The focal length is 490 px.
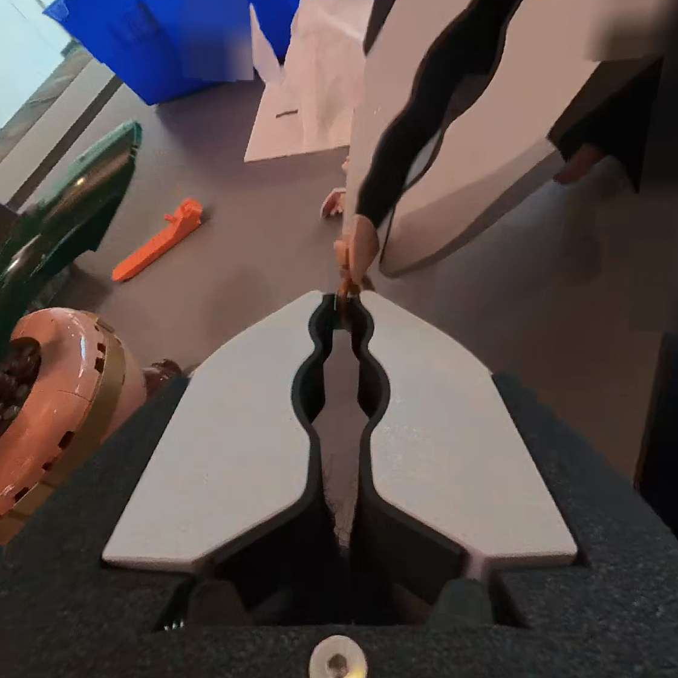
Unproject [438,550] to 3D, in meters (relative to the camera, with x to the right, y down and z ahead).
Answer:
(0.014, 0.028, 0.066)

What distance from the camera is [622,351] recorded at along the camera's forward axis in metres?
0.15

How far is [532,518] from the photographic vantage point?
69mm

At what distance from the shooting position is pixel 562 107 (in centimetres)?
10.8

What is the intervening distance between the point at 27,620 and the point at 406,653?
0.146ft

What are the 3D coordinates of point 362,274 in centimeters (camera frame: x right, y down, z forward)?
(0.7, -1.8, 13.7)

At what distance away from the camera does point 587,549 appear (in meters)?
0.07

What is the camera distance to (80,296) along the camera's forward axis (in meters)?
0.33

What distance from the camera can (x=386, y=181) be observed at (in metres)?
0.14

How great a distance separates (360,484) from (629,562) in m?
0.04

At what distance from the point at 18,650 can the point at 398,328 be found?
81mm

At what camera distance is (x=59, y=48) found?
14.237 ft

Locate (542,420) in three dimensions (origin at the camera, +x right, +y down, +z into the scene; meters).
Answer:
(0.036, 0.014, 0.084)

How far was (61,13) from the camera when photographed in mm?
392

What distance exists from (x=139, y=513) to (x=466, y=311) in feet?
0.45

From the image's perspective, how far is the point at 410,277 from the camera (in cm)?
20.2
